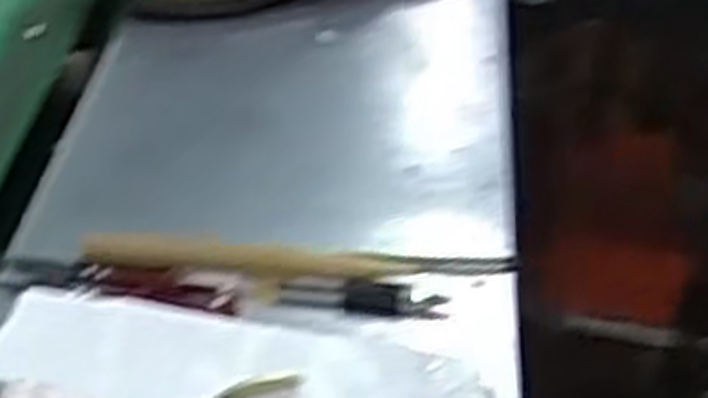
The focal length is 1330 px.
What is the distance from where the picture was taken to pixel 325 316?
62.5cm

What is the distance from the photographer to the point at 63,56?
0.846 metres

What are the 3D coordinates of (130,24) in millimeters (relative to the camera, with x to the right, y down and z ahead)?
(-144, -113, 850)

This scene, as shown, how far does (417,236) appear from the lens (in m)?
0.820

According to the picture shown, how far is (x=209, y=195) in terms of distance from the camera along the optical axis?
0.768 metres

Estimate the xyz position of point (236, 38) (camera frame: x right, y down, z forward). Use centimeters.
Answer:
(-7.4, -10.1, 84.0)

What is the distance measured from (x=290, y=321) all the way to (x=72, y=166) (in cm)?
18.2

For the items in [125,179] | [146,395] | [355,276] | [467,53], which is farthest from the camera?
[467,53]

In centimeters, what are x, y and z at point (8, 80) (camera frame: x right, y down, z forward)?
(-21.1, -7.3, 80.1)

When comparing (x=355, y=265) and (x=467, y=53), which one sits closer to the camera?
(x=355, y=265)

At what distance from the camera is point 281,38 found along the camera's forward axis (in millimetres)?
838

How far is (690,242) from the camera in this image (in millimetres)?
1392

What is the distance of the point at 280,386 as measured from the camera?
0.565 meters

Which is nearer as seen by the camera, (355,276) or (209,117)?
(355,276)

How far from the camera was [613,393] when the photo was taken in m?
1.458

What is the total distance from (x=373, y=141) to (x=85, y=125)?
0.175m

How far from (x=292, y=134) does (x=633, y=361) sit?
77.9 cm

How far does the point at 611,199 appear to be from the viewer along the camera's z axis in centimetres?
157.5

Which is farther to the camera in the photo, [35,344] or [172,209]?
[172,209]

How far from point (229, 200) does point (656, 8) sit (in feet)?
1.170

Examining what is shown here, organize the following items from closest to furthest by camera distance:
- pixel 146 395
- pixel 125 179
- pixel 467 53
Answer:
pixel 146 395 < pixel 125 179 < pixel 467 53

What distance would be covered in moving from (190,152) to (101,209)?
2.40 inches

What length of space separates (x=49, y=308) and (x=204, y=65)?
25.2 centimetres
